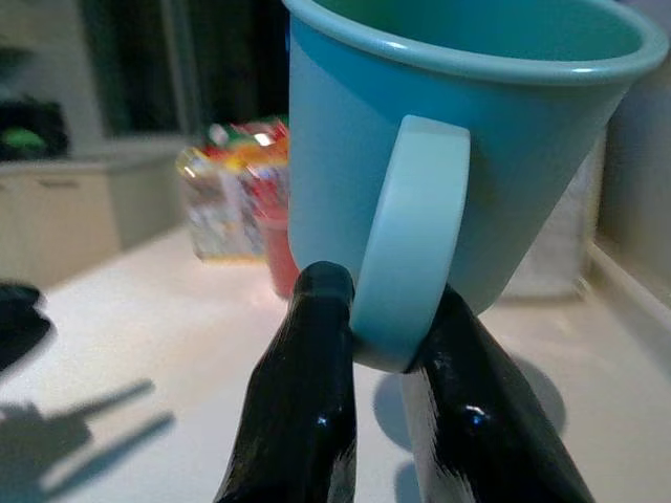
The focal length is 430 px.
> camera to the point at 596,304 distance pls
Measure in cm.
36
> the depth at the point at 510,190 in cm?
10
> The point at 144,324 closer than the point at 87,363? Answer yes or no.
No
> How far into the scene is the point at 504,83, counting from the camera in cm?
8
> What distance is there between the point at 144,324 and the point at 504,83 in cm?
38
